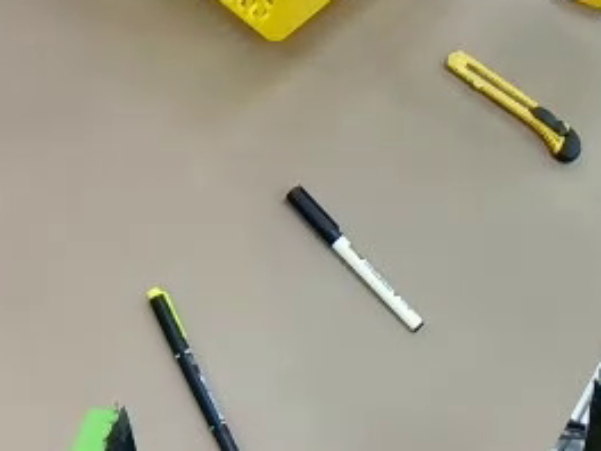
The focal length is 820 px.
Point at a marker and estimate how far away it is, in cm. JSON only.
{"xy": [306, 206], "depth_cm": 60.3}
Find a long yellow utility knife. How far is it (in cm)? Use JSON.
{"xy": [563, 144], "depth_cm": 71.3}
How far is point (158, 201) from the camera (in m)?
0.578
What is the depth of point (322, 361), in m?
0.560
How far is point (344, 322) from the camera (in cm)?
57.8
